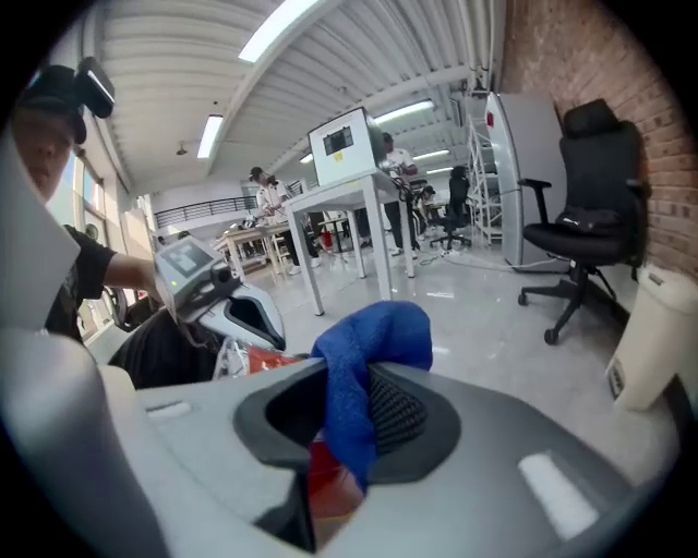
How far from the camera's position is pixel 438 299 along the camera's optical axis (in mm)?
1007

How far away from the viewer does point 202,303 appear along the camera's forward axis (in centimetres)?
15.5

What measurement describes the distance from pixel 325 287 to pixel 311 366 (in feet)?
5.224

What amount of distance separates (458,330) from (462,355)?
0.547 feet

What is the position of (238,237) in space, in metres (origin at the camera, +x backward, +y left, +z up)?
(-1.455, 1.144, 0.428)

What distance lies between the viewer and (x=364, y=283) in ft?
5.059

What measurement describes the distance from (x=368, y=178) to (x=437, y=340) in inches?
30.74

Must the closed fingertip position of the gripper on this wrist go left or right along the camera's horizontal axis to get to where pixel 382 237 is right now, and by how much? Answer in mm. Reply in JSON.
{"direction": "right", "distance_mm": 146}

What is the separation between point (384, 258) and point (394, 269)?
1069 millimetres

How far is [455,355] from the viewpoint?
56.5cm

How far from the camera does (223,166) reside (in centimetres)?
294.3

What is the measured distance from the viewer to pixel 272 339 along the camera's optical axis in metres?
0.166

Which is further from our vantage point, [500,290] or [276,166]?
[276,166]

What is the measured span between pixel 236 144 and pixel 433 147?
204.14 inches

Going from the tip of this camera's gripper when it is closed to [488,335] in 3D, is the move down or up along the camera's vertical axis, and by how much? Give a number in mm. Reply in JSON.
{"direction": "down", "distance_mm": 204}

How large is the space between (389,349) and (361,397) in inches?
1.43

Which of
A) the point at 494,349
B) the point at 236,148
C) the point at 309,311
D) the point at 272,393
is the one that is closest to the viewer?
the point at 272,393

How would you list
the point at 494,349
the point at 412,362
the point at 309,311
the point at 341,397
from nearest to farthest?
the point at 341,397 → the point at 412,362 → the point at 494,349 → the point at 309,311

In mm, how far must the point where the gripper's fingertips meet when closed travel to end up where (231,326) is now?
138

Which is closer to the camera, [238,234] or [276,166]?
[238,234]

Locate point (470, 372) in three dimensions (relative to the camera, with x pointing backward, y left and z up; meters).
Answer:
(-0.473, -0.433, -0.338)

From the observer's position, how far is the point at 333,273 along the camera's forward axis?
6.959 ft

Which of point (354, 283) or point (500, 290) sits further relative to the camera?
point (354, 283)

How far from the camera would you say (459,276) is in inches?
49.64

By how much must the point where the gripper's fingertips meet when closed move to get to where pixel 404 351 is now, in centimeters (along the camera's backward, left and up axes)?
(0.0, -4.4, 0.2)

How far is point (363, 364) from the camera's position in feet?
0.322

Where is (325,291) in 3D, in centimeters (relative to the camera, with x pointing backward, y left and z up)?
(-155.2, 24.3, -11.9)
